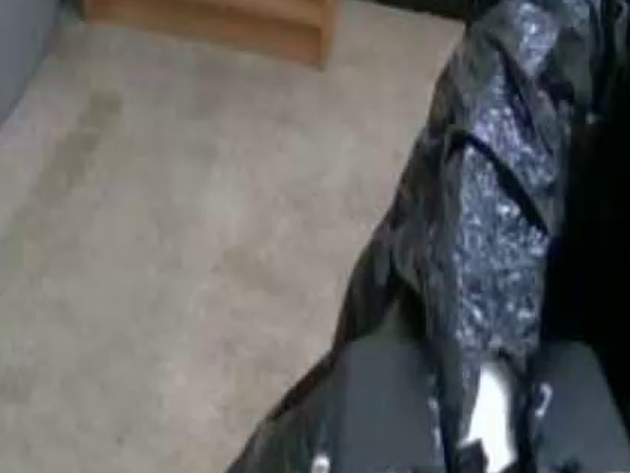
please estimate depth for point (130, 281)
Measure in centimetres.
roughly 80.3 centimetres
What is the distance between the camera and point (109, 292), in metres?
roughly 0.786 metres
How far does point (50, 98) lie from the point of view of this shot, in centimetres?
roughly 105.7 centimetres
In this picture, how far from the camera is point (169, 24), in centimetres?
roughly 126.5 centimetres
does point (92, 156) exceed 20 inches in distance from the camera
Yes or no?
yes
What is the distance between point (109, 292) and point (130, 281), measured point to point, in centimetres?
roughly 2.5 centimetres
